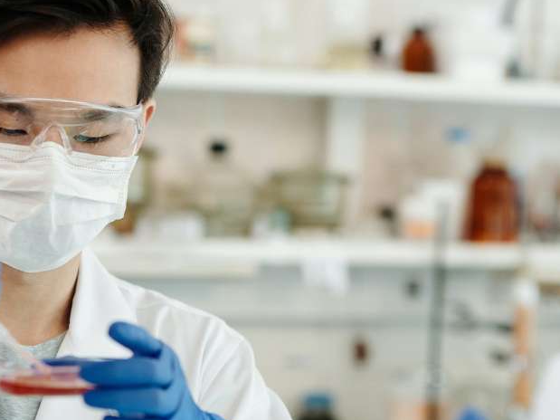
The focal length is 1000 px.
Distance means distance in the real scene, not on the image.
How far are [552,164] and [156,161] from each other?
1.17m

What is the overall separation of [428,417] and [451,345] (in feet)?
1.03

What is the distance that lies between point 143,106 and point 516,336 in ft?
6.88

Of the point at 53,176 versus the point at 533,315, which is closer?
the point at 53,176

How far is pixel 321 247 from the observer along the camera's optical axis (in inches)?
101

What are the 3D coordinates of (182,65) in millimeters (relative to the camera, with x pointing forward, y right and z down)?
(2421, -237, -349)

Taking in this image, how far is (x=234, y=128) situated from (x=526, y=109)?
882 millimetres

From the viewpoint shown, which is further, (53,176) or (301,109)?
(301,109)

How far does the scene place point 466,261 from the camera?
8.89 feet

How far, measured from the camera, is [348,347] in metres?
2.84

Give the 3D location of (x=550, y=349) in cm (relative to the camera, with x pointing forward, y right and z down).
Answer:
(301, 80, 42)

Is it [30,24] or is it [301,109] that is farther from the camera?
[301,109]

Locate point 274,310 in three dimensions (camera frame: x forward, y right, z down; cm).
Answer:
(276, -2, 27)

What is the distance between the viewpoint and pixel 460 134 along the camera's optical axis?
2726mm

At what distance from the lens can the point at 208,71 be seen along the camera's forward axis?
2.41 metres

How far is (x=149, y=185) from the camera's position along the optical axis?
2551 mm

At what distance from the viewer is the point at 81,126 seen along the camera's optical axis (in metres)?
0.80

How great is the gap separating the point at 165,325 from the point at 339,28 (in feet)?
5.97

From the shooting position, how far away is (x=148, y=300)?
1020 millimetres

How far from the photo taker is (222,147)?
251 cm

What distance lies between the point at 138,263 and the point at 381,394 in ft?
2.85
